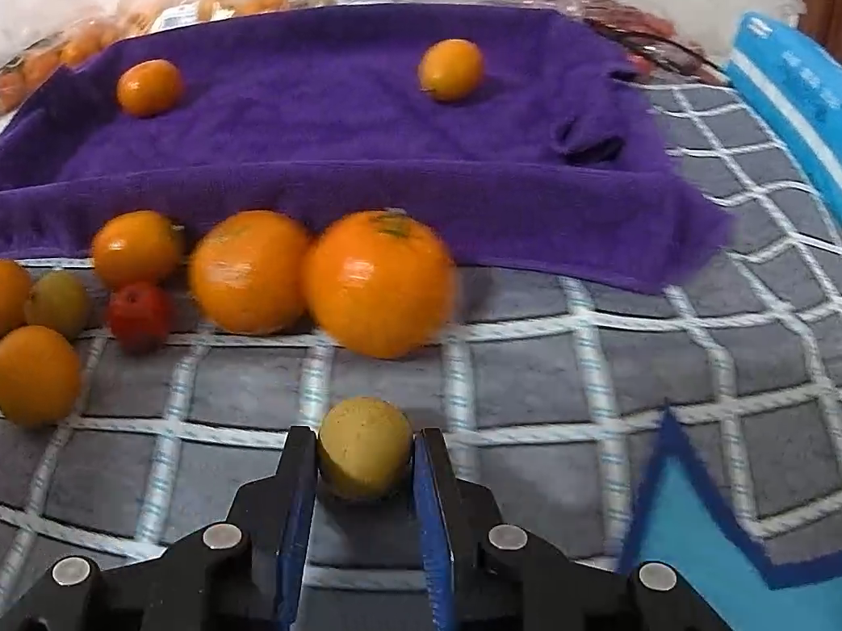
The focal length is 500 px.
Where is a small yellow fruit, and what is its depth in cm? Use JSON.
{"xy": [365, 444], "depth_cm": 11.0}
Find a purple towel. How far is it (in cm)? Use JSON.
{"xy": [322, 148], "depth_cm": 22.6}
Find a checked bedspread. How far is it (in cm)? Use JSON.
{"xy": [557, 374], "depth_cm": 14.0}
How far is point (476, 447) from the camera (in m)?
0.130
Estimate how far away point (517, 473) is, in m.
0.123
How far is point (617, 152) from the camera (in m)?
0.181
